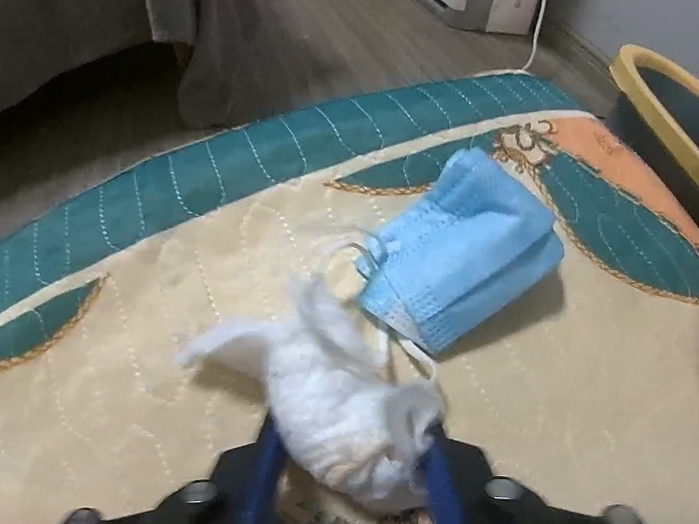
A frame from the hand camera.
Is a finger opening of 0.1 meters wide enough for the folded blue face mask at <464, 255>? Yep
Which way, right or left, should the bin at <681, 157> be shifted to be centred horizontally in the image? left
If the robot picked up the folded blue face mask at <464, 255>, which way would it have to carry it in the image to reach the crumpled white tissue at <333, 406>, down or up? down
Seen from the wrist camera, is moving the crumpled white tissue at <333, 406> toward the bin at <681, 157> a move to the right or to the left? right
To place the crumpled white tissue at <333, 406> at the folded blue face mask at <464, 255>, which direction across the image would it travel, left or right? right
quick one: in the image, would the folded blue face mask at <464, 255> go down or up to get to the bin at <681, 157>? up
